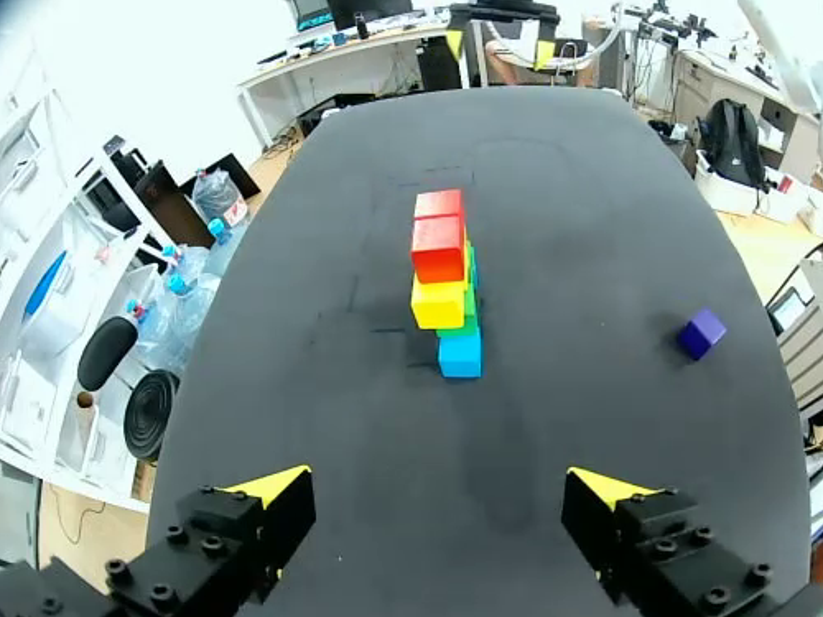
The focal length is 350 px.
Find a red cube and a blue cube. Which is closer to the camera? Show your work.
Red cube: pixel (438, 247), depth ~ 19.9 cm
Blue cube: pixel (460, 351), depth ~ 26.2 cm
Compare the depths: 19.9 < 26.2
Answer: red cube
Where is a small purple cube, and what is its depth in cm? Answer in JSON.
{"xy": [705, 329], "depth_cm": 23.2}
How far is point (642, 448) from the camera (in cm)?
22.7
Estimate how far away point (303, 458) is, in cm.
27.0
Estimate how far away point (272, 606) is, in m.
0.203
